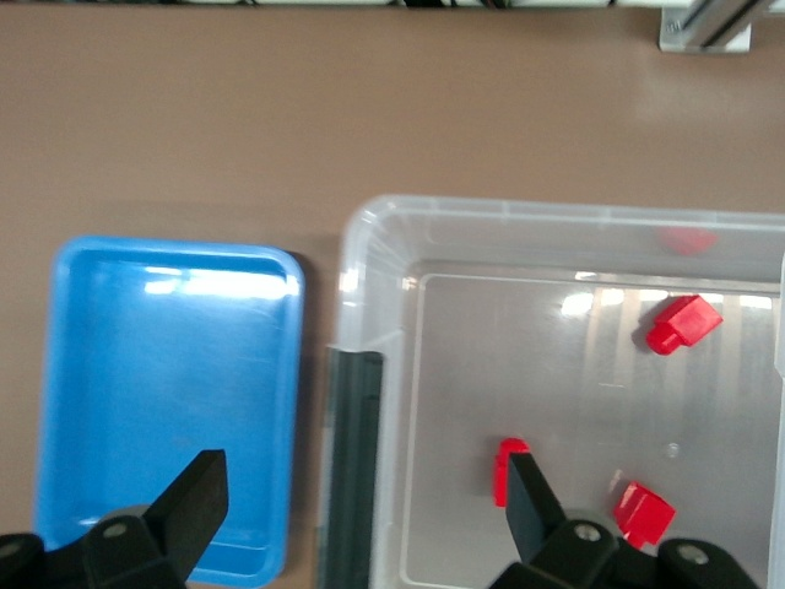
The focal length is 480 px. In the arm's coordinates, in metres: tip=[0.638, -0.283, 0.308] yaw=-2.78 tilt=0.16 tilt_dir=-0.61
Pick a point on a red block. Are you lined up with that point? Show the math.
Red block: at (644, 514)
Where the gripper would land: (415, 377)
Error right in the image ≈ 0.202 m
Error up in the image ≈ -0.119 m
Image right, in the arm's axes = (cos(yaw), sin(yaw)) = (cos(-2.78), sin(-2.78)) = (-0.935, -0.354)
Image up, in the arm's axes = (-sin(yaw), cos(yaw)) = (0.354, -0.935)
Move = error right × image right + error up × image up = 0.202 × (-0.935, -0.354) + (-0.119) × (0.354, -0.935) = (-0.231, 0.040) m
Goal = tip + move = (0.638, -0.283) + (-0.231, 0.040) = (0.407, -0.243) m
Distance to move = √((-0.231)² + 0.040²) = 0.234 m
Lined up (within 0.02 m)? 0.234 ≥ 0.02, so no
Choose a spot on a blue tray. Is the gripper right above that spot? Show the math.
Blue tray: at (173, 358)
Where the gripper would land: (415, 377)
Error right in the image ≈ -0.253 m
Error up in the image ≈ 0.019 m
Image right, in the arm's axes = (cos(yaw), sin(yaw)) = (cos(-2.78), sin(-2.78)) = (-0.935, -0.354)
Image up, in the arm's axes = (-sin(yaw), cos(yaw)) = (0.354, -0.935)
Move = error right × image right + error up × image up = -0.253 × (-0.935, -0.354) + 0.019 × (0.354, -0.935) = (0.243, 0.072) m
Goal = tip + move = (0.638, -0.283) + (0.243, 0.072) = (0.881, -0.211) m
Distance to move = √(0.243² + 0.072²) = 0.253 m
Lined up (within 0.02 m)? 0.253 ≥ 0.02, so no
